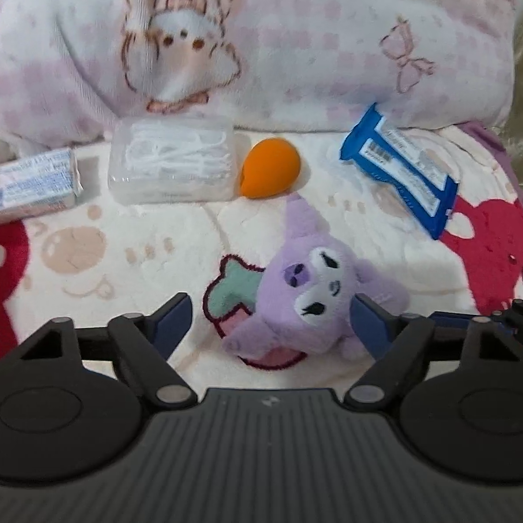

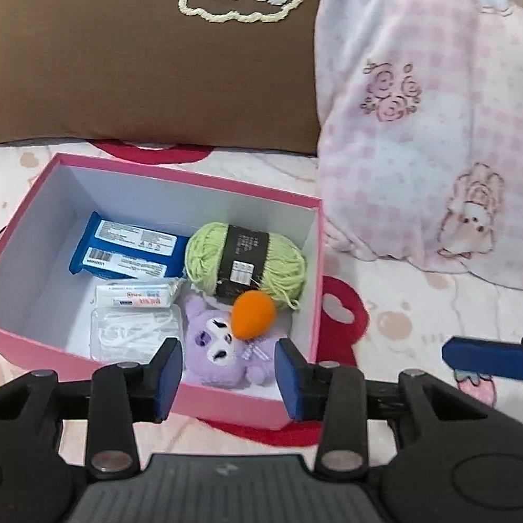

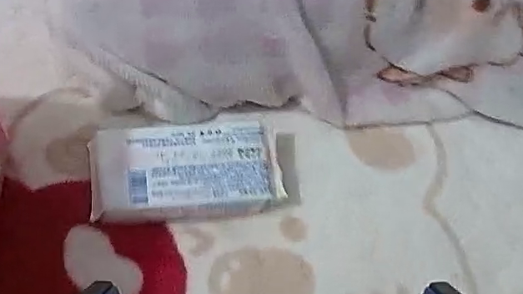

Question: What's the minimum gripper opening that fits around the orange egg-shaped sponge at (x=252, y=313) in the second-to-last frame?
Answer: 1.6 inches.

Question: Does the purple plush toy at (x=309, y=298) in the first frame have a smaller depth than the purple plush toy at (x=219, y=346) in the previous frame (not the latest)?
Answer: Yes.

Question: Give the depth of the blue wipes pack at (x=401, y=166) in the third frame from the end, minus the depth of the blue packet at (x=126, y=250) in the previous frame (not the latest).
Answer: -5.7 inches.

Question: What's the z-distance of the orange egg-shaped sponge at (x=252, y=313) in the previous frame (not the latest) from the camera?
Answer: 13.9 inches.

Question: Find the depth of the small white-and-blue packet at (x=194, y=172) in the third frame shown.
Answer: 11.1 inches.

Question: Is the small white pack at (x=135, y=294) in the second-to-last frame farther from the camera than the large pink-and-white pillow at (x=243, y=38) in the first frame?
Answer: Yes.

